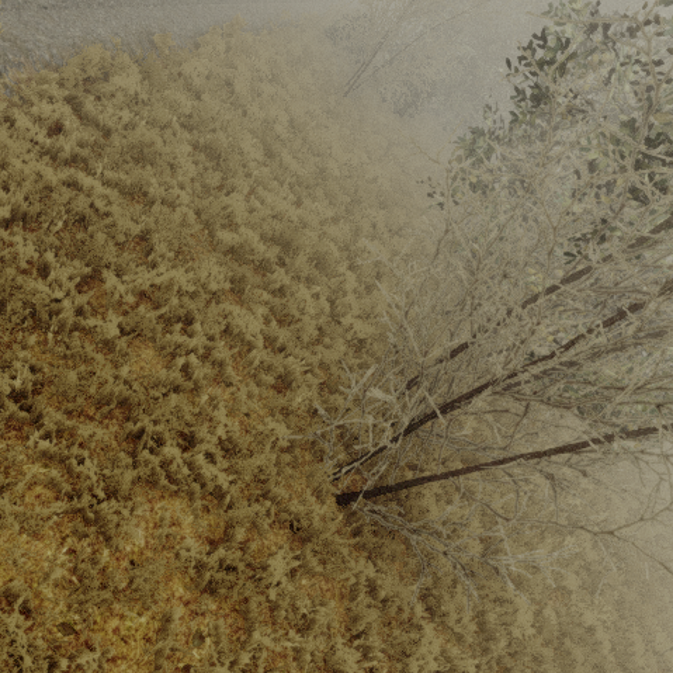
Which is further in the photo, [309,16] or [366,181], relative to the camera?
[309,16]

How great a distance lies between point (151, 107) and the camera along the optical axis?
8643 millimetres

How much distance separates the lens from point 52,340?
5115 millimetres

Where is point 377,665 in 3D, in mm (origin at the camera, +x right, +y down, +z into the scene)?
(435, 3602, 5163)

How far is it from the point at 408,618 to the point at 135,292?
5760 millimetres

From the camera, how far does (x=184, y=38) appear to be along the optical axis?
1143cm

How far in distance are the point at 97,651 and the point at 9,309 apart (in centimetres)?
317

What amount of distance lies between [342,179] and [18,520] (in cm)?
1115

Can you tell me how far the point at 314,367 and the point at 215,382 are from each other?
6.11ft

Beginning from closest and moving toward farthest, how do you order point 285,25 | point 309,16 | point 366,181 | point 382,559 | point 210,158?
point 382,559
point 210,158
point 366,181
point 285,25
point 309,16

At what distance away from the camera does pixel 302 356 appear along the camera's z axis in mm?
7498

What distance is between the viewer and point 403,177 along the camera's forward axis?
1658 cm

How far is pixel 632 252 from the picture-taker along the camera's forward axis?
5.70m

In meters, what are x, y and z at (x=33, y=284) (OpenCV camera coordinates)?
(-3.31, -0.58, 4.76)

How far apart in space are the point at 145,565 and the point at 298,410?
9.40 feet

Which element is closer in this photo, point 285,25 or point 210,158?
point 210,158

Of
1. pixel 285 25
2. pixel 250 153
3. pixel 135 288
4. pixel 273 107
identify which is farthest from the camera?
pixel 285 25

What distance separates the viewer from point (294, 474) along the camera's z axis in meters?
5.88

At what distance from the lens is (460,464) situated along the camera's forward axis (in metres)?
8.63

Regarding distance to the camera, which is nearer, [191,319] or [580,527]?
[580,527]

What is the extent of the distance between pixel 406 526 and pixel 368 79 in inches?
688

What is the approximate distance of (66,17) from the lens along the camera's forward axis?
316 inches

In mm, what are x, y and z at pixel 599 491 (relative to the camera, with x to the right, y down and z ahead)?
(6438, 3761, 11511)
